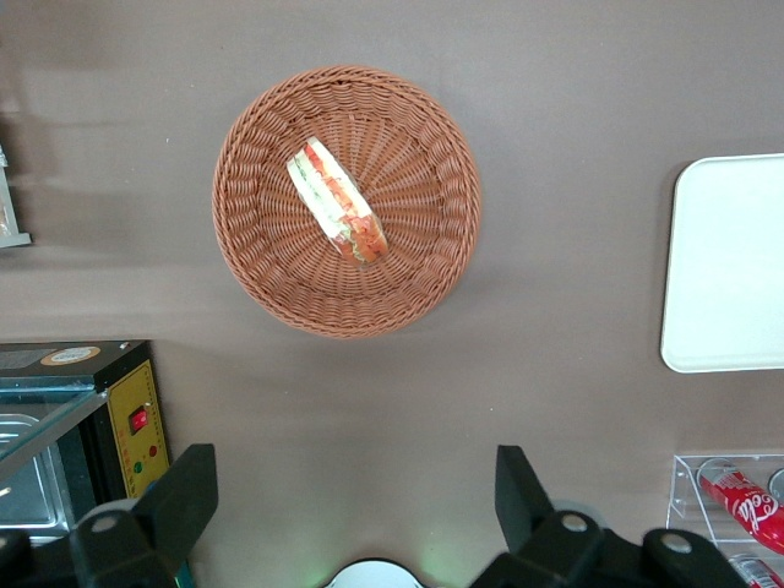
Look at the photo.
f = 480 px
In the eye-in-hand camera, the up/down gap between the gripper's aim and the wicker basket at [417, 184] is 120 millimetres up.
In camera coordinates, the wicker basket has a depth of 550 millimetres.
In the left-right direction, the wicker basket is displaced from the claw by 40 millimetres to the right.
